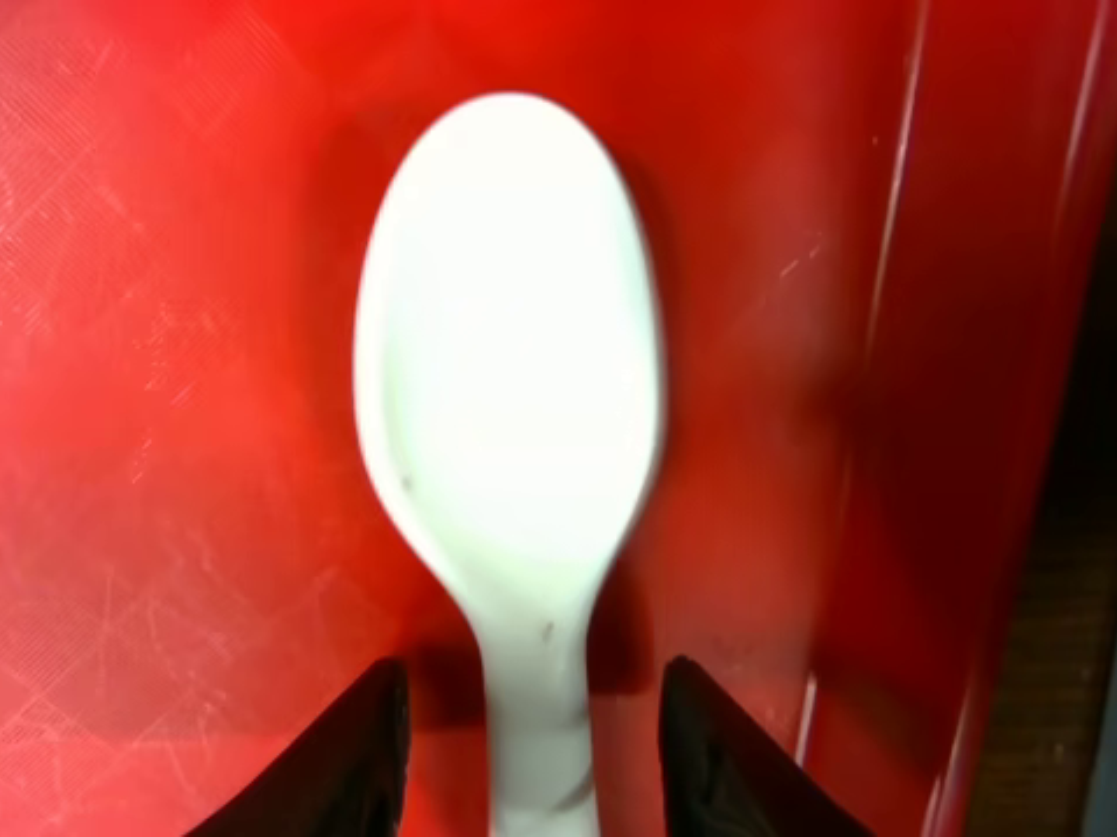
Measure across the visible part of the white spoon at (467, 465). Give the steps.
True size: about 3.2 cm
Edge pixels: (366, 465), (655, 465)
Apparent size = 655 - 366 = 289 px
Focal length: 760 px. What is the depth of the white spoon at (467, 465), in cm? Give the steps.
Distance from the camera = focal length * true size / apparent size = 760 * 3.2 / 289 = 8.4 cm
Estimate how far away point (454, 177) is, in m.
0.079
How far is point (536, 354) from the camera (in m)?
0.083
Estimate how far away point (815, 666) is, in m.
0.107
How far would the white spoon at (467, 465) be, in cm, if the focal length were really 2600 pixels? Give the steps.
Distance from the camera = focal length * true size / apparent size = 2600 * 3.2 / 289 = 28.8 cm
